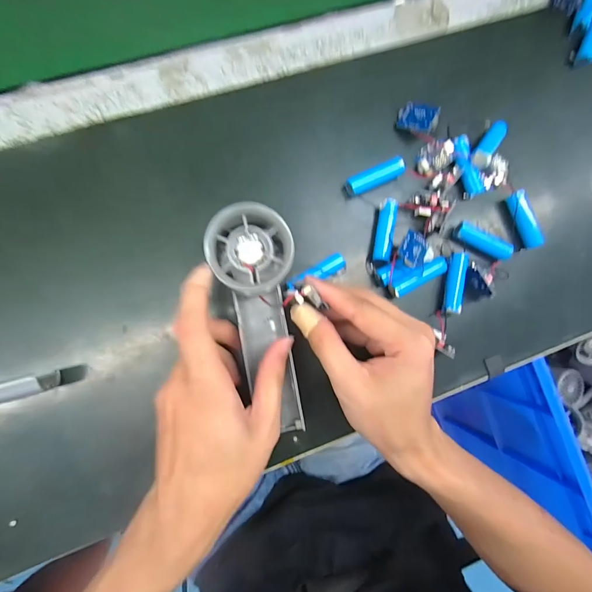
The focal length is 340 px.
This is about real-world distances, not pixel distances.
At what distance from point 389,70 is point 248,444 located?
1.078ft

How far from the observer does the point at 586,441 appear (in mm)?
470

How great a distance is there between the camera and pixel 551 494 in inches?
18.43

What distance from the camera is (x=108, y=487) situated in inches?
10.31

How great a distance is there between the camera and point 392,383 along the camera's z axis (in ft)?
0.684

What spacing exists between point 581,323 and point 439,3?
0.316m

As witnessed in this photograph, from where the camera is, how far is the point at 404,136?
0.303m

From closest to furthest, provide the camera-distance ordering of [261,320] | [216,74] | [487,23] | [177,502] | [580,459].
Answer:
[177,502] → [261,320] → [216,74] → [487,23] → [580,459]

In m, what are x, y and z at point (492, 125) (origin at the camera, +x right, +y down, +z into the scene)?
(0.174, -0.151, 0.300)

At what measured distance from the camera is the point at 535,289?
29.6 cm

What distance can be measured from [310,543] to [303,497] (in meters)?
0.043

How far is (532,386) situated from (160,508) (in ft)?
1.484

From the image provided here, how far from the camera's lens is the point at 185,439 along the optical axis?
0.196m

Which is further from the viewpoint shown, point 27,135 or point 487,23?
point 487,23

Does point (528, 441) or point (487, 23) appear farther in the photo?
point (528, 441)

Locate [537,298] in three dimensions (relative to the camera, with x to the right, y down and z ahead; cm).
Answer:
(21.1, 0.2, 29.6)

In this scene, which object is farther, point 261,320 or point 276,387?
point 261,320

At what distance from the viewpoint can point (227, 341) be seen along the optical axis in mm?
251

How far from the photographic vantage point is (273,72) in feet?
0.953

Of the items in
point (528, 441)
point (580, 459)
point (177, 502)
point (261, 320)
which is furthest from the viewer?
point (528, 441)

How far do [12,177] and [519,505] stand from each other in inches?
18.32

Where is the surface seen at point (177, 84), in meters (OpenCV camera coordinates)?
(-0.098, -0.175, 0.280)

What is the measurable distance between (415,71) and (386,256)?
0.177 m
